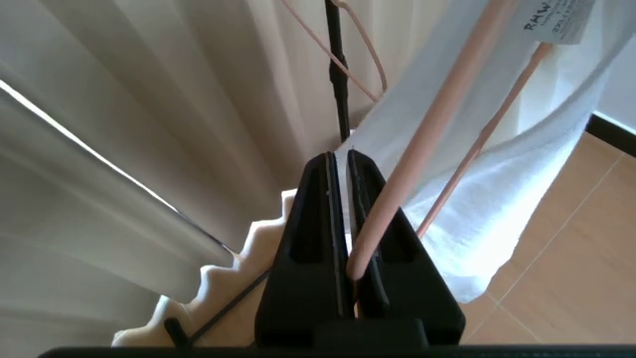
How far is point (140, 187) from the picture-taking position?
786 millimetres

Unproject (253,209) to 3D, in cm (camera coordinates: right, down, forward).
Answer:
(-22.7, 11.2, 120.7)

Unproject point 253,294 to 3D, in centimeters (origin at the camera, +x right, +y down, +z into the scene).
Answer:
(-23.0, 43.5, 121.9)

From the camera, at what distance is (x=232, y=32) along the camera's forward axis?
2.254 feet

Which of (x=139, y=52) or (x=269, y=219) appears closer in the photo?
(x=139, y=52)

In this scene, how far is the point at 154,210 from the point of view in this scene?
0.865m

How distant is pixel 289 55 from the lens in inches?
32.45

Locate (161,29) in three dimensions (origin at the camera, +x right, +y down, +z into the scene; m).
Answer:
(-0.283, -0.276, 0.594)

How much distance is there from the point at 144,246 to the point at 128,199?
20.4cm

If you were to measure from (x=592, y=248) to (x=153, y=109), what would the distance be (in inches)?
56.56

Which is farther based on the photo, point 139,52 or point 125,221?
point 125,221

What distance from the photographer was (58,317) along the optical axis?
2.785ft

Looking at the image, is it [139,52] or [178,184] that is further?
[178,184]

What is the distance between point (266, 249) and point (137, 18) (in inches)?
37.05

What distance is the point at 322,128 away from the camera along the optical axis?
1.139 m

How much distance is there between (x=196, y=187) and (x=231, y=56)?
387 mm

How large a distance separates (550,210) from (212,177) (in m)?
1.225

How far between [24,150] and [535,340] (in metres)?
1.401

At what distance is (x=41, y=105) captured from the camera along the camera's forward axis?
0.542m

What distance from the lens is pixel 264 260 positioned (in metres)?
1.285

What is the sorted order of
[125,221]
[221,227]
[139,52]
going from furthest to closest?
[221,227] → [125,221] → [139,52]

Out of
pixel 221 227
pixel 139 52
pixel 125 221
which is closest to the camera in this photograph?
pixel 139 52

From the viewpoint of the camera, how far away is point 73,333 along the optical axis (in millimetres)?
926
